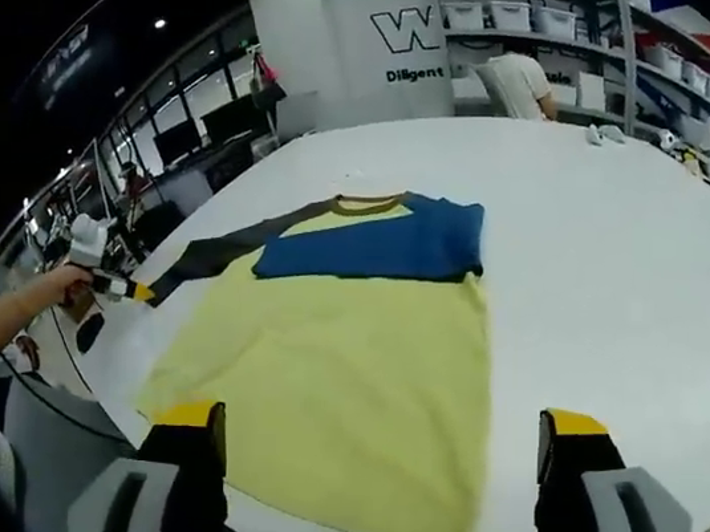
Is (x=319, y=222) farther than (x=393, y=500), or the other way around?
(x=319, y=222)

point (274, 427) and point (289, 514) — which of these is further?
point (274, 427)

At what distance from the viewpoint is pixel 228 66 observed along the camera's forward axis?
2.739m

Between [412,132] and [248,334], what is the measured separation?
780 mm

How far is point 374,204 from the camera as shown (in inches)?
17.07

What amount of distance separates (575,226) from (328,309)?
1.121 ft

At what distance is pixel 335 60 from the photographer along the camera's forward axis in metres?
2.046

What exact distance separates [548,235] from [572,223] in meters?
0.059

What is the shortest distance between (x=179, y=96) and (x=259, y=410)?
4762mm

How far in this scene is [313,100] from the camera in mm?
2038

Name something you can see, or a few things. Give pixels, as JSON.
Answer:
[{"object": "background white metal shelves", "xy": [560, 31]}]

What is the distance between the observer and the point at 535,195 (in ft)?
1.212

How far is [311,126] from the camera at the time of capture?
2153 mm

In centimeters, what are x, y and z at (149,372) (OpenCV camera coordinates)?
(-27.2, 13.1, 27.3)

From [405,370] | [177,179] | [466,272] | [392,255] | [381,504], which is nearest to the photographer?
[381,504]

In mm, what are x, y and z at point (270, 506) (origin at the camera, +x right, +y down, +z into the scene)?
(-67, 172, 141)

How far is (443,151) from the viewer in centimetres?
59.5

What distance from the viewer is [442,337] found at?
0.225 metres
